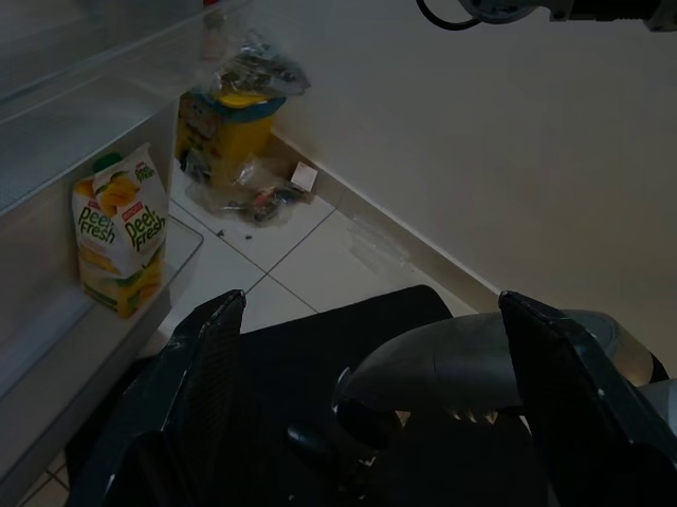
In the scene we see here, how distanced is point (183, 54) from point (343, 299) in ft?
2.70

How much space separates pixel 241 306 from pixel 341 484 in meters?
0.80

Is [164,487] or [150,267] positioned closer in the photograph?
[164,487]

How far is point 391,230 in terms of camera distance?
125.0 centimetres

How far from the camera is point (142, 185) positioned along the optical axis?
45.1cm

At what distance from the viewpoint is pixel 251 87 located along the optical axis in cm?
94.7

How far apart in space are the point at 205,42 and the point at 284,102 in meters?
0.74

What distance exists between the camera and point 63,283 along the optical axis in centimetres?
51.3

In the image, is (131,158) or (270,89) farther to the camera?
(270,89)

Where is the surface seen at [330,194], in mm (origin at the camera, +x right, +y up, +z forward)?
(-26, 173, 1260)

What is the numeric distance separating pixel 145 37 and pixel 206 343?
0.873 feet

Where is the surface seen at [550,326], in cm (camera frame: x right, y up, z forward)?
(4.4, -1.5, 8.8)

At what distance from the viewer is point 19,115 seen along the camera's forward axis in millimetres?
211

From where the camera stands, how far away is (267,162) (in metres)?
1.13

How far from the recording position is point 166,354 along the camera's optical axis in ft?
0.26

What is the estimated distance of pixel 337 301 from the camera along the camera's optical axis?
107.2 cm

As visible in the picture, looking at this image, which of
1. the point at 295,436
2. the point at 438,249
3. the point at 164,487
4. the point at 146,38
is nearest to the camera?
the point at 164,487

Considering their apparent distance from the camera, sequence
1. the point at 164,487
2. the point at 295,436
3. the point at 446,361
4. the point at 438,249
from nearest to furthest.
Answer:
the point at 164,487 < the point at 446,361 < the point at 295,436 < the point at 438,249

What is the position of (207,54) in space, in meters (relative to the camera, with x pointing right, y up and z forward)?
(-0.107, 0.162, 0.343)

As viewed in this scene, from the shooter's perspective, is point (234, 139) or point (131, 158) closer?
point (131, 158)

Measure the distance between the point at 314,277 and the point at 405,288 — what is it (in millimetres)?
269

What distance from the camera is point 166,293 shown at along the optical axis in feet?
2.02

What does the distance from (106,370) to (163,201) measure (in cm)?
24.1
